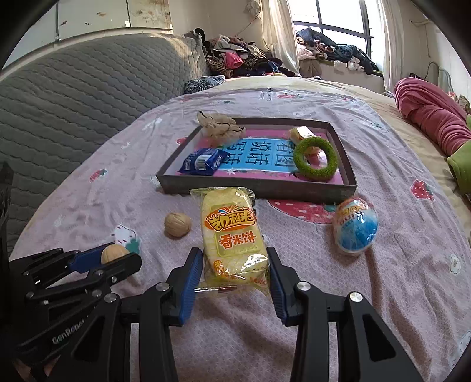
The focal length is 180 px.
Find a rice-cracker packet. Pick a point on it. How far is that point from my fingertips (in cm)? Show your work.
Where the fingertips would meet: pixel (235, 255), depth ≈ 12.9 cm
Rice-cracker packet: pixel (232, 235), depth ≈ 11.3 cm
Ahead = object depth − fingertip depth = 11.3 − 12.9 = -1.6 cm
Right of the fingertips ≈ -0.2 cm
Down from the fingertips ≈ -1.7 cm
Distance = √(ahead² + right² + down²) = √((-1.6)² + (-0.2)² + (-1.7)²) = 2.3 cm
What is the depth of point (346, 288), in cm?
13.1
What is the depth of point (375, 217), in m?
0.137
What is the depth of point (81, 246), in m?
0.206
